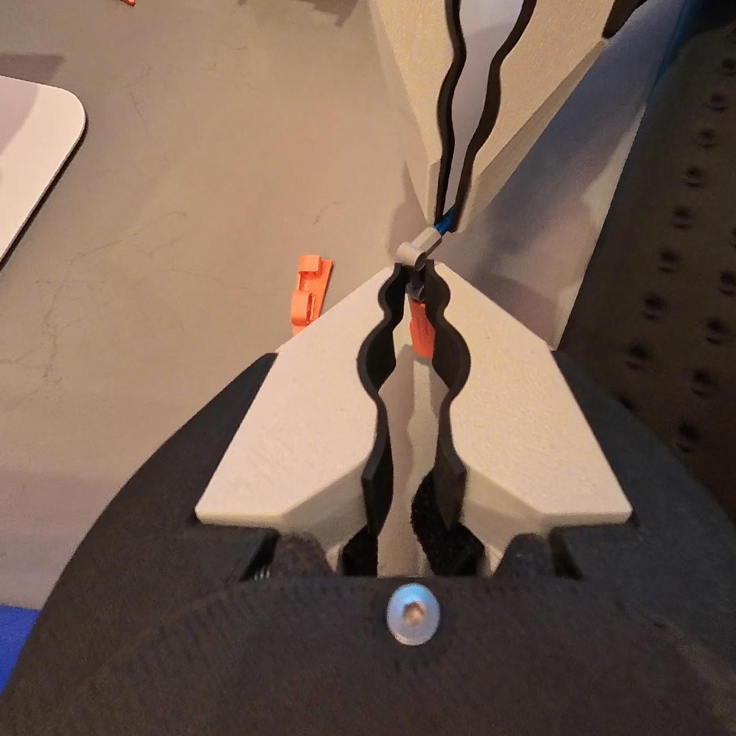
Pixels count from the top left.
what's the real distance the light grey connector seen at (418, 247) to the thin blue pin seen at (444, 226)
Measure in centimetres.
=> ~1.3 cm
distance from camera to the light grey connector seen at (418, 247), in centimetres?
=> Somewhere near 13.5 cm.
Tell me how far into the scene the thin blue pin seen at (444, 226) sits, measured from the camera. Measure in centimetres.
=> 13.8 cm, roughly.
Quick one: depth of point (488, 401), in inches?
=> 3.2 in or so.
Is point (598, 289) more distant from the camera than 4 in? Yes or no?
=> Yes
